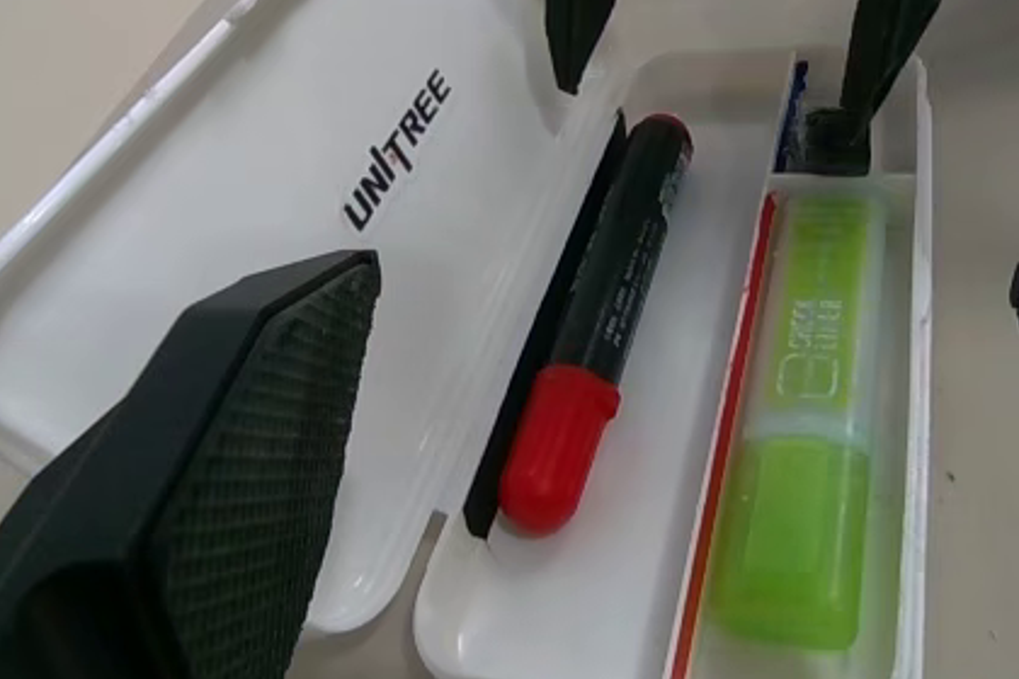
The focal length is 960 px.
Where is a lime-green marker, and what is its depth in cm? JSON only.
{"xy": [787, 568], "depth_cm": 17.1}
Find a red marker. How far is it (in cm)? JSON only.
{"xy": [571, 406], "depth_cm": 20.5}
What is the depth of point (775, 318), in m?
0.213
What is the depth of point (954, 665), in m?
0.163
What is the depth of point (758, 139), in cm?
28.4
